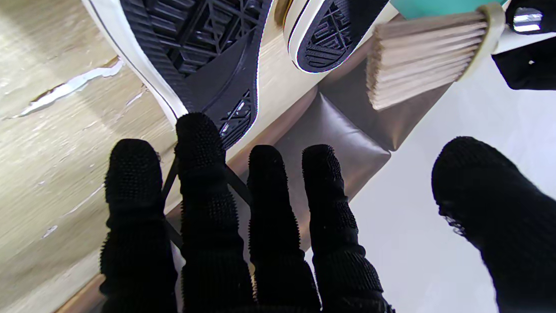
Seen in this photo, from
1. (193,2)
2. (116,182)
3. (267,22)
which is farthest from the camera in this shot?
(267,22)

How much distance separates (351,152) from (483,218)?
50.4 centimetres

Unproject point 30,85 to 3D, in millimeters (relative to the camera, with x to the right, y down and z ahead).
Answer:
(-120, -34, 128)

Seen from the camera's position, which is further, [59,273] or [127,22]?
[59,273]

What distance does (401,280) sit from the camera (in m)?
0.501

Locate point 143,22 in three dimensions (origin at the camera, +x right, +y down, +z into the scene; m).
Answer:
(-0.045, -0.045, 0.090)

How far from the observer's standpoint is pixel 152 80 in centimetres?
11.9

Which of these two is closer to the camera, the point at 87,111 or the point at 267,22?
the point at 87,111

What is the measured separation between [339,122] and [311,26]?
1.217 ft

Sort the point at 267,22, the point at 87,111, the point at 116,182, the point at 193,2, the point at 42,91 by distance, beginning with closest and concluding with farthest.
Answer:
the point at 116,182 → the point at 193,2 → the point at 42,91 → the point at 87,111 → the point at 267,22

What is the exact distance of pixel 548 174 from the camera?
0.575 m

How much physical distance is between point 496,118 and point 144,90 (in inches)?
27.98

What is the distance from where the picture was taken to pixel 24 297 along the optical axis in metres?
0.291

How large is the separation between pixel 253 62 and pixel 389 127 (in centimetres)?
48.5

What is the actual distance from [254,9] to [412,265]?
529mm

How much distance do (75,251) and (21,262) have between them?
6.9 centimetres

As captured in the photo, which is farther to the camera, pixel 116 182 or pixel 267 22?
pixel 267 22

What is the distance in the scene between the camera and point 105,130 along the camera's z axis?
0.194 meters

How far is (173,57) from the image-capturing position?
0.112 meters

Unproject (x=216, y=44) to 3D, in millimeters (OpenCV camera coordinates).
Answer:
(-29, -52, 127)

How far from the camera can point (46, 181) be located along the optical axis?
0.185 meters

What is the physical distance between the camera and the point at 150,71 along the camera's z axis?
0.366 feet

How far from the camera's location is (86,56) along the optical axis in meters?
0.139
